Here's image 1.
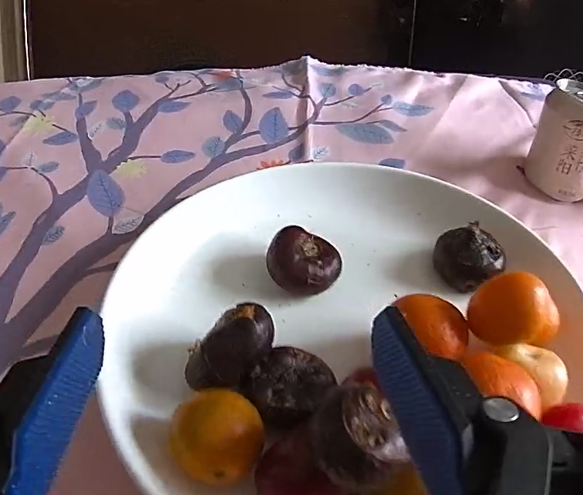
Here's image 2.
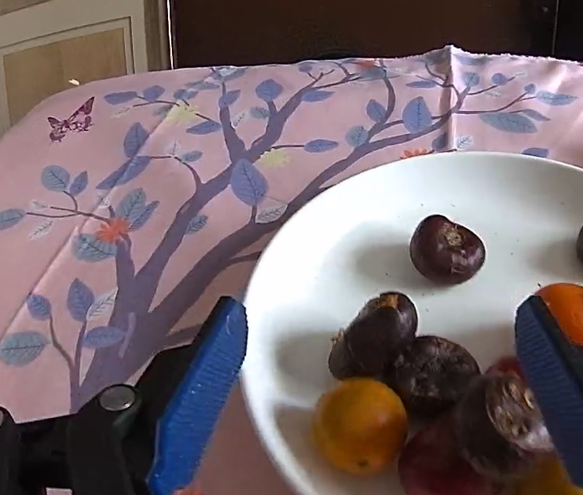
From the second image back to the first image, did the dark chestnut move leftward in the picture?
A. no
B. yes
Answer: B
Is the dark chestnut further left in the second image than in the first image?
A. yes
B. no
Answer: B
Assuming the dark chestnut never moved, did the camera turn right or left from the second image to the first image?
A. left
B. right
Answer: B
